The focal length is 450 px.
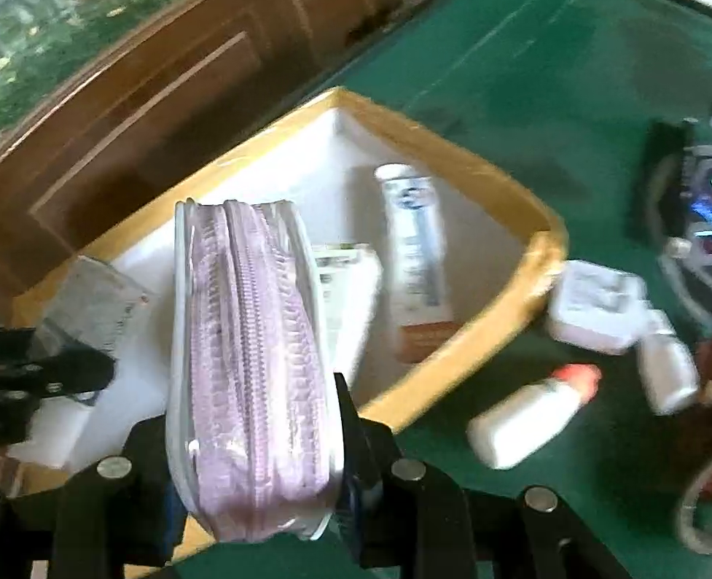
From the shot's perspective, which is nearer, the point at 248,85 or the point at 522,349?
the point at 522,349

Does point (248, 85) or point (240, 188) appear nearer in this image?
point (240, 188)

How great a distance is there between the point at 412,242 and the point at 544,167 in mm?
128

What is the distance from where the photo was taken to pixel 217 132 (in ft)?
3.494

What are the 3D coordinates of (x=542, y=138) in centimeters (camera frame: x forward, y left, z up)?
(31.6, -15.0, 11.3)

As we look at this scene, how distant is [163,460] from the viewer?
78 mm

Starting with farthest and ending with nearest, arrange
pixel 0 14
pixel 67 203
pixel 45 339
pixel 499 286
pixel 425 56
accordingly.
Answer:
1. pixel 67 203
2. pixel 0 14
3. pixel 425 56
4. pixel 499 286
5. pixel 45 339

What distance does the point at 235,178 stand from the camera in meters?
0.319

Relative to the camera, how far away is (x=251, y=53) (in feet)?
3.321

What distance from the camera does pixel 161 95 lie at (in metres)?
0.886

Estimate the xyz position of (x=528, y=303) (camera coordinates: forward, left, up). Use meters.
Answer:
(0.216, -0.088, -0.008)

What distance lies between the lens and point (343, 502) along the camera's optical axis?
0.264 ft

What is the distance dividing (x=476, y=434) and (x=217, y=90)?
105.1 centimetres

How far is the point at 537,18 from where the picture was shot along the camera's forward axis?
415 mm

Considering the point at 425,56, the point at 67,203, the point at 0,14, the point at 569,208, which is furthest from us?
the point at 67,203

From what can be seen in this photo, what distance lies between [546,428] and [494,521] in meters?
0.133

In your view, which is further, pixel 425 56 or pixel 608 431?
pixel 425 56

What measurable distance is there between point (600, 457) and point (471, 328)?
4.03 inches

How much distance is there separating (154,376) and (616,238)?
1.017 ft

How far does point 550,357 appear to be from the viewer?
228 mm

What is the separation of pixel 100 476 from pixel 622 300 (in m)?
0.236

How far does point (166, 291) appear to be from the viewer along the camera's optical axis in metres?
0.298

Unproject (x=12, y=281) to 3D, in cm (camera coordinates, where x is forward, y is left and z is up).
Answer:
(80.4, 77.1, 1.0)
